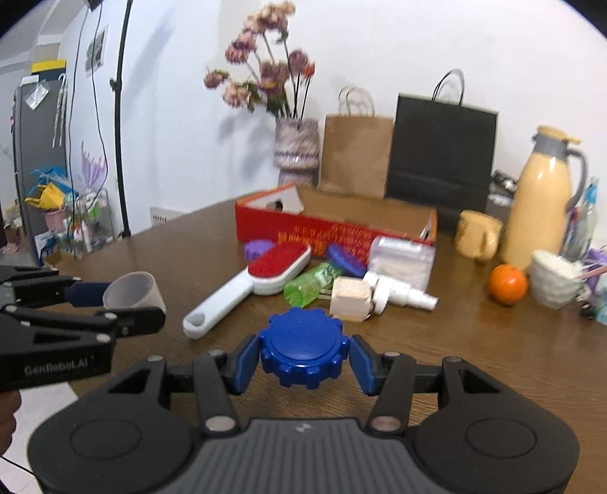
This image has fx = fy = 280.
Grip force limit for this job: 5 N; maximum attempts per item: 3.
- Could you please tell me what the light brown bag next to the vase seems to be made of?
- Brown paper
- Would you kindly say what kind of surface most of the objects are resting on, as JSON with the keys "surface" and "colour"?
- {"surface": "table", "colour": "brown"}
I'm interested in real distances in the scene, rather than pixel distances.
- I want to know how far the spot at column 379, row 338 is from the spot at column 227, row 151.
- Around 935 mm.
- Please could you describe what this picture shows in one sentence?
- A black gripper holds a round blue lid in front of a brown table with a red open box, a brush, bottles, an orange, a pitcher, shopping bags and a vase of flowers.
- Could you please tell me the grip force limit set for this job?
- 5 N
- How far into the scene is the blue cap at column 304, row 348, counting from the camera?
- Around 135 mm.
